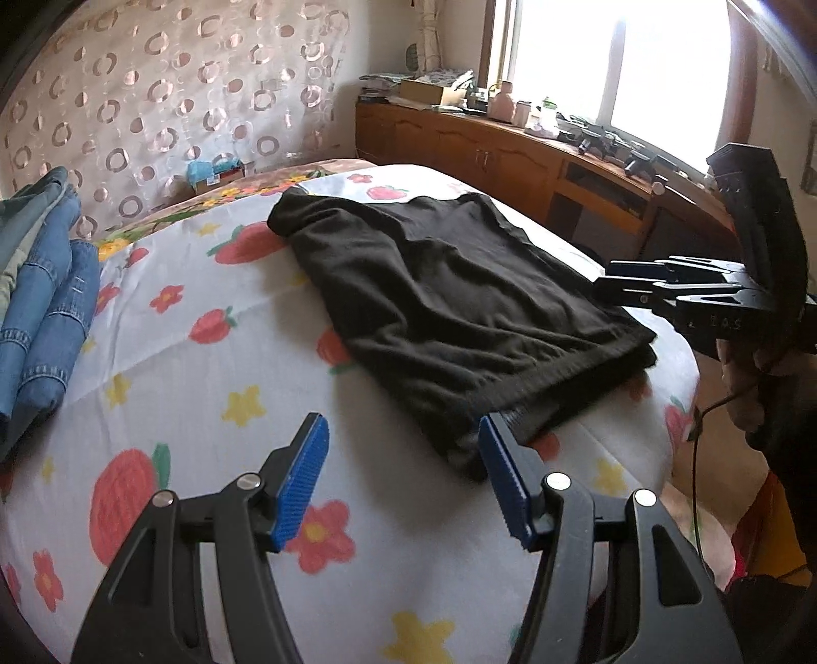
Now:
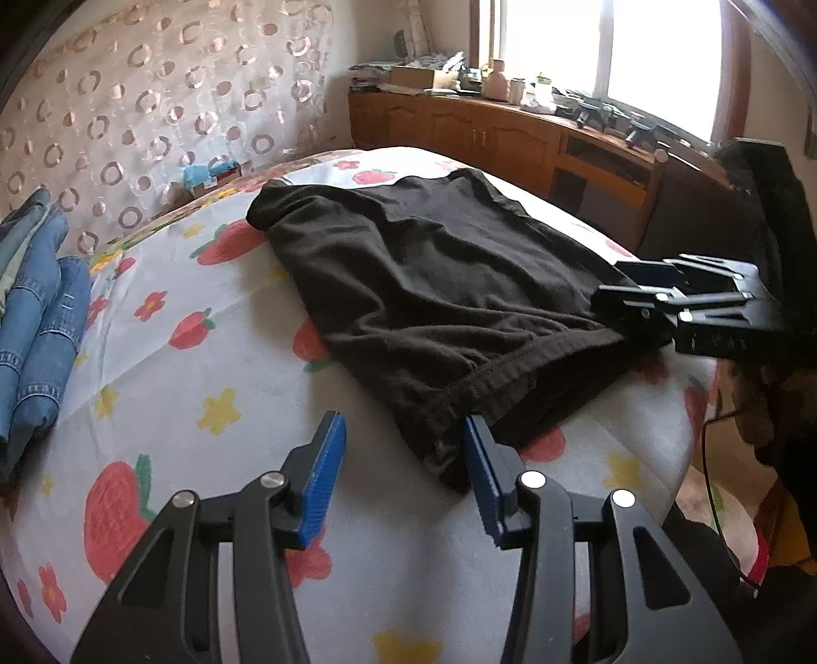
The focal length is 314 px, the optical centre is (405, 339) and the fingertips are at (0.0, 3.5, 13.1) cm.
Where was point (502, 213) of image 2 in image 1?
[508, 239]
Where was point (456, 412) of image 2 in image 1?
[475, 419]
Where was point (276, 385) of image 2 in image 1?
[302, 385]
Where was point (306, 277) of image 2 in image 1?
[330, 286]
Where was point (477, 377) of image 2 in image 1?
[492, 390]
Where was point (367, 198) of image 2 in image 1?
[387, 216]
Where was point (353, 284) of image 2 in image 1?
[376, 297]
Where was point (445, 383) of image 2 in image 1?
[464, 393]
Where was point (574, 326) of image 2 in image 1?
[571, 347]
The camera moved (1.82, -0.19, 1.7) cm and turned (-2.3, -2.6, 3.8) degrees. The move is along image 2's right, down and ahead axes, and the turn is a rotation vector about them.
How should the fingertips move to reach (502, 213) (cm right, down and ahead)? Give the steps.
In image 1: (508, 239)
Lens distortion: small
Without the rotation = (508, 239) rotated by (2.3, 2.6, -3.8) degrees = (518, 216)
Shift in x = 518 − 502 = 16 px
Pixels from centre = 518 − 405 = 113 px
Depth = (focal length × move right − pixels from centre × move ahead) ÷ shift = (314 × 1.82 − 113 × 1.7) ÷ 16 = (571.48 − 192.1) ÷ 16 = 379.38 ÷ 16 = 23.7 cm
Right of the camera ≈ 8.0 cm
Down from the camera ≈ -10.5 cm
Offset = (right, down, depth) − fingertips = (8.0, -10.5, 23.7) − (0.0, 3.5, 13.1) = (8.0, -14.0, 10.6) cm
Is that point where the fingertips would close? no
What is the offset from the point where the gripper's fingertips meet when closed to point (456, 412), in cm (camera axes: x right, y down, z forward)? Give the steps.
In image 1: (475, 419)
Lens distortion: small
Without the rotation = (475, 419) rotated by (2.3, 2.6, -3.8) degrees = (494, 401)
Shift in x = 494 − 456 = 38 px
Pixels from centre = 494 − 405 = 89 px
Depth = (focal length × move right − pixels from centre × move ahead) ÷ shift = (314 × 1.82 − 89 × 1.7) ÷ 38 = (571.48 − 151.3) ÷ 38 = 420.18 ÷ 38 = 11.1 cm
Right of the camera = (x − centre x) × depth ÷ focal length = (456 − 405) × 11.1 ÷ 314 = 1.8 cm
Down from the camera = (y − centre y) × depth ÷ focal length = (412 − 339) × 11.1 ÷ 314 = 2.6 cm
Offset = (right, down, depth) − fingertips = (1.8, 2.6, 11.1) − (0.0, 3.5, 13.1) = (1.8, -0.9, -2.0) cm
Is that point where the fingertips would close? maybe
